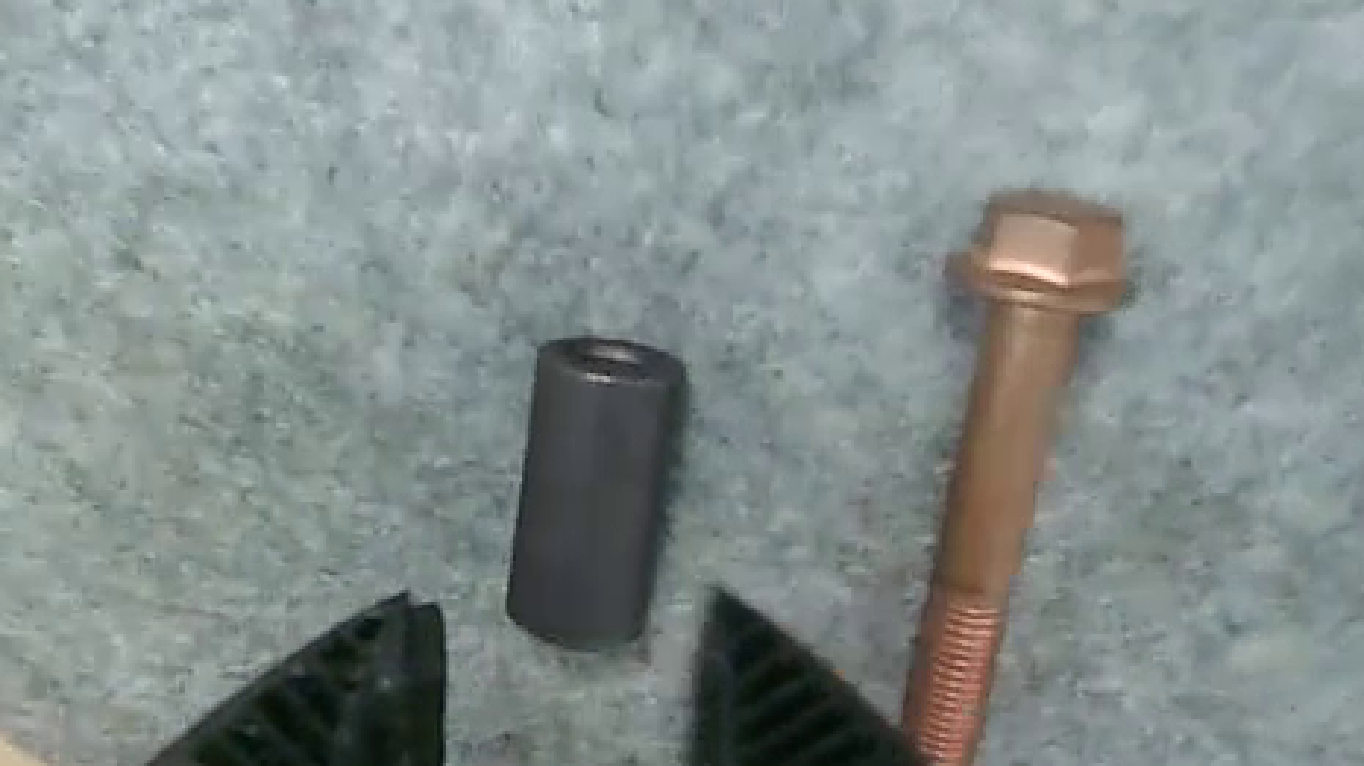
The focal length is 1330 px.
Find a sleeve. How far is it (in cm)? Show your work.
Position in the image: (594, 491)
Edge pixels: (578, 650), (616, 341)
Span in the image = sqrt((616 - 578)**2 + (650 - 341)**2) = 311 px
True span ~ 3.8 cm
Depth = focal length * true span / span in the image = 1330 * 3.8 / 311 = 16.3 cm
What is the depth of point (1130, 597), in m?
0.167
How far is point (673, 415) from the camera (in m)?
0.157
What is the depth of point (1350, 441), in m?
0.158
